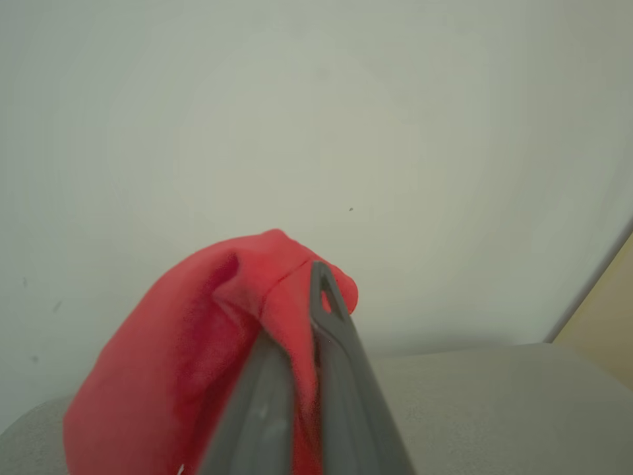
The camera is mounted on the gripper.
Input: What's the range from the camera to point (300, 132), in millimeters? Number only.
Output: 392
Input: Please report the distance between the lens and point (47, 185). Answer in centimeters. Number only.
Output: 33.5
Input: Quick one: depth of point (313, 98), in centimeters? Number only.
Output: 37.9
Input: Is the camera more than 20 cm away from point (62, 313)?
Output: Yes.
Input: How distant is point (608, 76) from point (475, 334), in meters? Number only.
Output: 0.540
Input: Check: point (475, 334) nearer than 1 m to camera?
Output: Yes.
